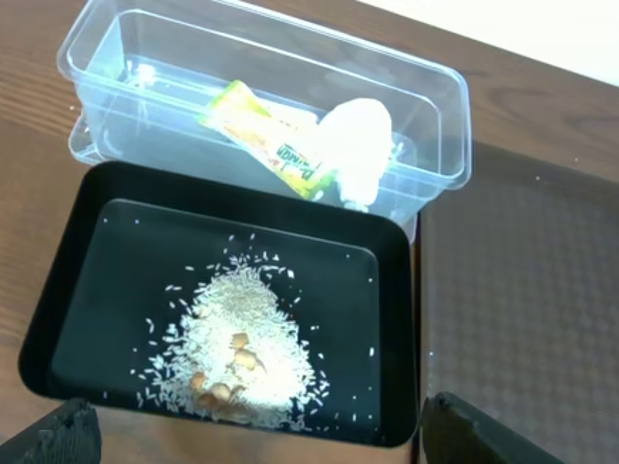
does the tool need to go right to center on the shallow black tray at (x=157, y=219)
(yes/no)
No
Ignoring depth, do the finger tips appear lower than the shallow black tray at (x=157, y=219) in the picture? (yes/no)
Yes.
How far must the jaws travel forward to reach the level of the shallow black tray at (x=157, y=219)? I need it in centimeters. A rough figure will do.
Roughly 30 cm.
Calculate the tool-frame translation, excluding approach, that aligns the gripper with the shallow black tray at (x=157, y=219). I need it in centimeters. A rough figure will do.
Left by 8 cm and down by 7 cm.
